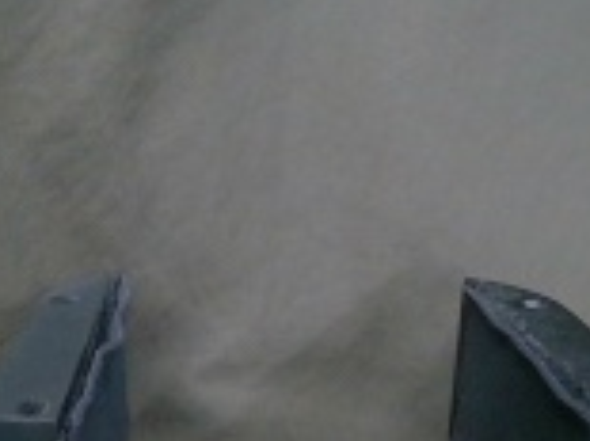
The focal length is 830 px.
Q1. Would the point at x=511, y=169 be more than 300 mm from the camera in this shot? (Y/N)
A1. N

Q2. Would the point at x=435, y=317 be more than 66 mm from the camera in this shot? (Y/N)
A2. Y

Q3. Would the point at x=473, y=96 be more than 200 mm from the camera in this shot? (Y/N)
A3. N

